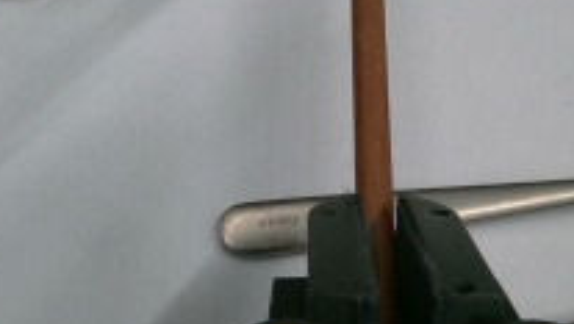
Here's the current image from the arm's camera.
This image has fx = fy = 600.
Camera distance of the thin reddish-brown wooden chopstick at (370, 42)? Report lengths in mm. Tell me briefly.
The camera is 113 mm from the thin reddish-brown wooden chopstick at (370, 42).
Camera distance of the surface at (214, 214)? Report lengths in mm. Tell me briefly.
The camera is 143 mm from the surface at (214, 214).
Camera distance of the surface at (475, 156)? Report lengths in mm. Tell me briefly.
The camera is 161 mm from the surface at (475, 156).
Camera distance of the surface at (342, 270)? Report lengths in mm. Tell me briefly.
The camera is 81 mm from the surface at (342, 270).
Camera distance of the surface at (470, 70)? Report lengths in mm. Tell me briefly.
The camera is 176 mm from the surface at (470, 70).
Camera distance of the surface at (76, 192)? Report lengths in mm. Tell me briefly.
The camera is 142 mm from the surface at (76, 192).
